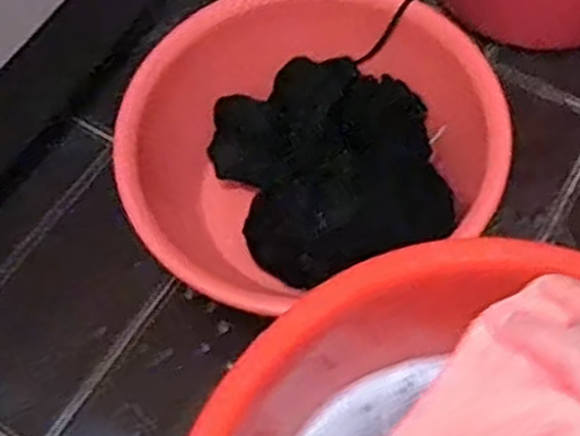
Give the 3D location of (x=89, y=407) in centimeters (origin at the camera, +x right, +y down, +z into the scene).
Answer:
(-18.8, 17.7, 76.0)

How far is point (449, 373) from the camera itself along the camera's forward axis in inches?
16.93

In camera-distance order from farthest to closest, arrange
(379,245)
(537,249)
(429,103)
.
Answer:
(429,103), (379,245), (537,249)

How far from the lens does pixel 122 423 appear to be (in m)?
0.762

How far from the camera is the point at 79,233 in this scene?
89.4cm

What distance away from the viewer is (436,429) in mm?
420

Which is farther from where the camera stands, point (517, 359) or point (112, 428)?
point (112, 428)

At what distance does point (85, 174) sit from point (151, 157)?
0.143m

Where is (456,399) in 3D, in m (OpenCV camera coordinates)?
(0.089, 0.097, 0.421)

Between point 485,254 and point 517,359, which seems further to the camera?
point 485,254

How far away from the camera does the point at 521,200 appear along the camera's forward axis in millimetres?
848

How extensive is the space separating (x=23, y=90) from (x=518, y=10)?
579mm

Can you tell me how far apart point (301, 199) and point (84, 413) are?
0.940 feet

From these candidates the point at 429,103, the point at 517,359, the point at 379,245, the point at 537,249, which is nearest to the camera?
the point at 517,359

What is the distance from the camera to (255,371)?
0.464 meters

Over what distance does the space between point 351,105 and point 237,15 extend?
160 mm

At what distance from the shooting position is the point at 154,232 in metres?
0.694

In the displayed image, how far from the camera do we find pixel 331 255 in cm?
72.6

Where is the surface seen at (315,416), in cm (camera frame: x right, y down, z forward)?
(1.9, 14.8, 59.2)

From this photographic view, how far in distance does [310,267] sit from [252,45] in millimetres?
254

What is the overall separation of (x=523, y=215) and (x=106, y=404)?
463 millimetres

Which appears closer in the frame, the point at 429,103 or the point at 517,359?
the point at 517,359

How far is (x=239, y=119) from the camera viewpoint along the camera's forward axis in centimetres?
83.0
